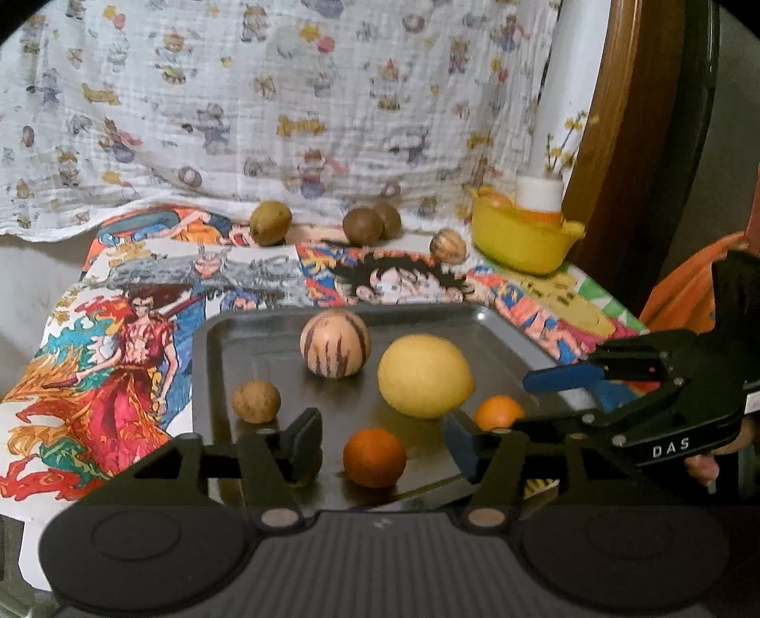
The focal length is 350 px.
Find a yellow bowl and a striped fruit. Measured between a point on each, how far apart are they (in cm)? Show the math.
Yellow bowl: pixel (531, 247), depth ≈ 50.1 cm
Striped fruit: pixel (336, 346), depth ≈ 23.7 cm
Difference in the image plane ≈ 29.5 cm
Depth difference = 50.1 - 23.7 = 26.4 cm
Straight-line distance = √(difference in the image plane² + depth difference²) = √(29.5² + 26.4²) = 39.6 cm
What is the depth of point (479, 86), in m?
0.47
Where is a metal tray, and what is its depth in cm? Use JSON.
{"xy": [241, 346], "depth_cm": 26.4}
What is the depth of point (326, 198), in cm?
50.7
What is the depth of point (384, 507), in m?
0.16
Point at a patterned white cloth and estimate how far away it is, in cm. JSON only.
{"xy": [326, 108], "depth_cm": 42.4}
